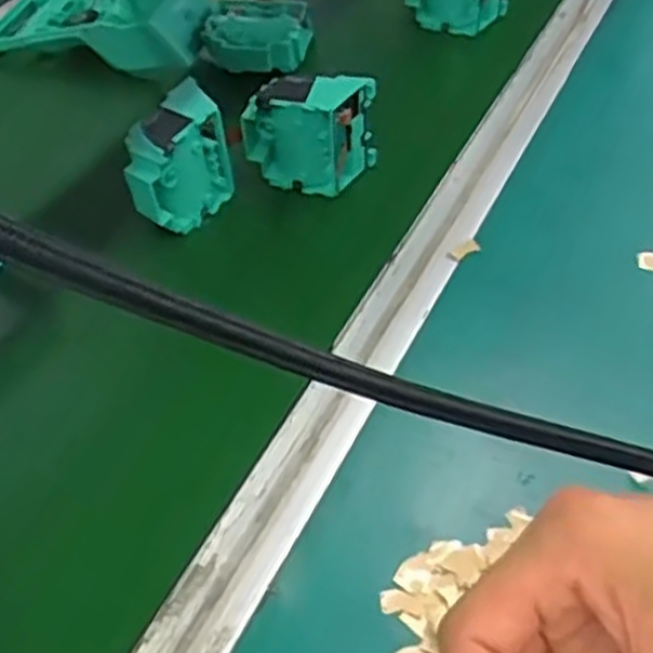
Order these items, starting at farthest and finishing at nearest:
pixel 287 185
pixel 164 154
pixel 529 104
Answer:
pixel 529 104
pixel 287 185
pixel 164 154

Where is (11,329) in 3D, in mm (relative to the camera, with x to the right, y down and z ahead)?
(-189, 0, 532)

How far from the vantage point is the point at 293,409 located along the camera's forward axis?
0.472m

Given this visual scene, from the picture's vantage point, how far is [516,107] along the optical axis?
63.5cm

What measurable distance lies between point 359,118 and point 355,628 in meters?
0.312

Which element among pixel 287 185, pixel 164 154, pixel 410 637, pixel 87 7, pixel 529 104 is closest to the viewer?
pixel 410 637

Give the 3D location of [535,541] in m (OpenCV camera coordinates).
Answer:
(0.054, 0.055, 0.227)

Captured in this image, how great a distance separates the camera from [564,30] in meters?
0.682

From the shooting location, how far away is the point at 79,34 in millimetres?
657

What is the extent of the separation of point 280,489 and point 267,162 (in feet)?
0.771

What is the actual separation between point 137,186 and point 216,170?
0.198 ft

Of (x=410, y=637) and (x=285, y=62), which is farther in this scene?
(x=285, y=62)

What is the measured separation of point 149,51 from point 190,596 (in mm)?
421

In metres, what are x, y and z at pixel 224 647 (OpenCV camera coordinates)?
(-0.044, 0.137, 0.393)

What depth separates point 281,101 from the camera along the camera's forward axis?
0.531 meters

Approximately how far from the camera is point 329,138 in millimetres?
541

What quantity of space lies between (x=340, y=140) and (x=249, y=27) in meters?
0.168

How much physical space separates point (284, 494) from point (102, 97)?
0.426 m

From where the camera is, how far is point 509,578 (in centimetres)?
22.7

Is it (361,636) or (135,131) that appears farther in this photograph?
(135,131)

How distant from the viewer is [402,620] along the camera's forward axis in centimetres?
39.6

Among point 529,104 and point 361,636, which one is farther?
point 529,104

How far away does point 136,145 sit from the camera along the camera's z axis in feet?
1.702
